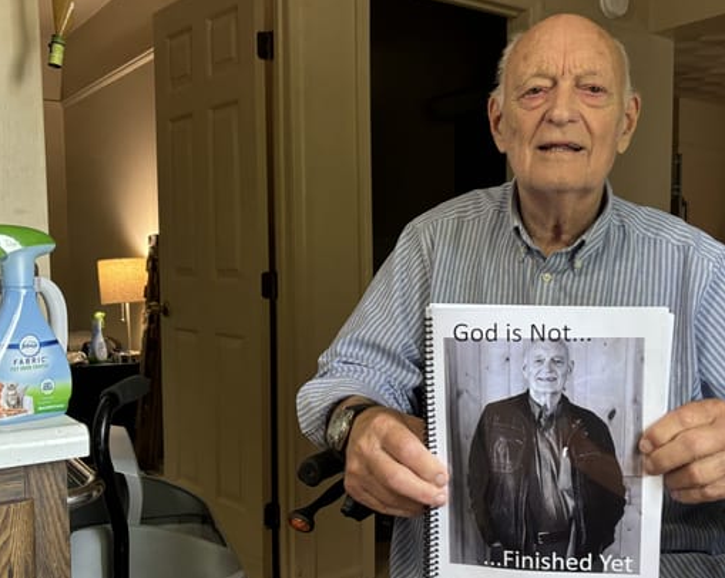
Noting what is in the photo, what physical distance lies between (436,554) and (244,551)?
205cm

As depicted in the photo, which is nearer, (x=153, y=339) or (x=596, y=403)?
(x=596, y=403)

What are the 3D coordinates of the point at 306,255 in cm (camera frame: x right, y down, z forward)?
(-17, -11, 258)

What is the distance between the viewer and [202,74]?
2.93 meters

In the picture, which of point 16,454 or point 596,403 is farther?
point 16,454

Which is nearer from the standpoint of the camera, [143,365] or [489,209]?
[489,209]

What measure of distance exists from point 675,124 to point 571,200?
6270 mm

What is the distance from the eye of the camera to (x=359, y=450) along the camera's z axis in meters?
0.91

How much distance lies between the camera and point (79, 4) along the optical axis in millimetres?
5233

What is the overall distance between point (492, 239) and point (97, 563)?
31.7 inches

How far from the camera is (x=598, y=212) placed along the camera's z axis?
1.10m

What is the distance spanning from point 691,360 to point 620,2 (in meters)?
2.66

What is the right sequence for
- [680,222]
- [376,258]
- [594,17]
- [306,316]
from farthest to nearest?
[376,258] → [594,17] → [306,316] → [680,222]

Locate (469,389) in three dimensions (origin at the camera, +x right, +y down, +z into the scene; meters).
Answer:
(0.11, 0.11, 0.85)

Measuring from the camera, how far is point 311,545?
260cm

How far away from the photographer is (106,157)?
554 cm

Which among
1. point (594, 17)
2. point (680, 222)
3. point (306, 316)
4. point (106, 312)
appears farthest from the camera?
point (106, 312)

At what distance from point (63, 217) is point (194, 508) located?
5403 mm

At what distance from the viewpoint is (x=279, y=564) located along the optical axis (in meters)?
2.67

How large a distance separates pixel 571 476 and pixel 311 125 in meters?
1.93

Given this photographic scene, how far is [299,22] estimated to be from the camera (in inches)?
100

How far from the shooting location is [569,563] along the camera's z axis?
0.83 metres

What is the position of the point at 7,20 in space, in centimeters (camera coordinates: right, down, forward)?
(-75, -57, 177)
